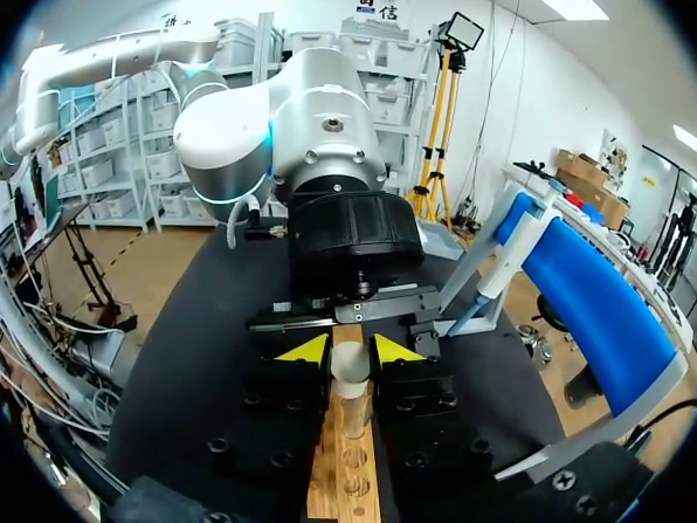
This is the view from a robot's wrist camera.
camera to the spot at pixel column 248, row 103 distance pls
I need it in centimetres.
18.5 cm
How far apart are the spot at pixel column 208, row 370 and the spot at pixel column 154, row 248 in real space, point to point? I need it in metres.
2.076 m
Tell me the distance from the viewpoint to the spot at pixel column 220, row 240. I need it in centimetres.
57.7 cm
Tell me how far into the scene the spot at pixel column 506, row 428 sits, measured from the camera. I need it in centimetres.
24.2 cm
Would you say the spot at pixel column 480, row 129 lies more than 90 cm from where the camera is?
yes
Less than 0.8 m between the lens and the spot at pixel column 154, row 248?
no
